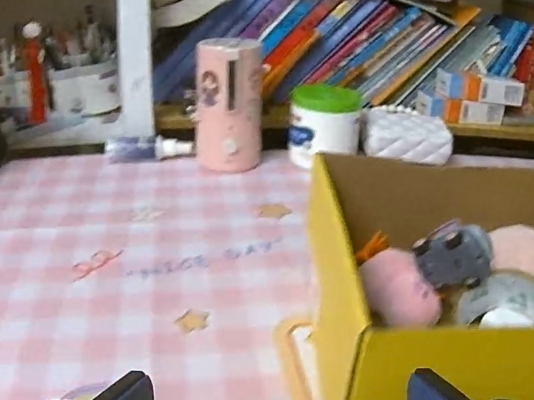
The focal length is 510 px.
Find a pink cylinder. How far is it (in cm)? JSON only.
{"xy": [227, 107], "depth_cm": 60.0}
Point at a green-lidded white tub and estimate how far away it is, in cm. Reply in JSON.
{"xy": [325, 128], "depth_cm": 62.5}
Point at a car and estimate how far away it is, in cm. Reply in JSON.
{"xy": [454, 253], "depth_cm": 35.7}
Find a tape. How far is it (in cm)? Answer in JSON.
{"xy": [511, 304], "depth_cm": 35.0}
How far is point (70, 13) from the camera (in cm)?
80.2
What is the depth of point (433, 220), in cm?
44.0
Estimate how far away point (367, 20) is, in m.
0.726
